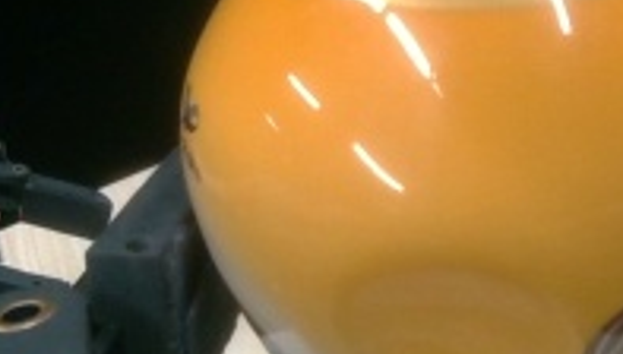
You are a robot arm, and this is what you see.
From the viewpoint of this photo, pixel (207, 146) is 6.9 centimeters away.
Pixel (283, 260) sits 6.2 centimeters from the camera.
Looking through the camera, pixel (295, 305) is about 6.4 centimeters away.
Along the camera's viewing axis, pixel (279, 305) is 6.5 centimeters out.
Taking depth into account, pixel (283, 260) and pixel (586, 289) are 2.6 centimeters apart.
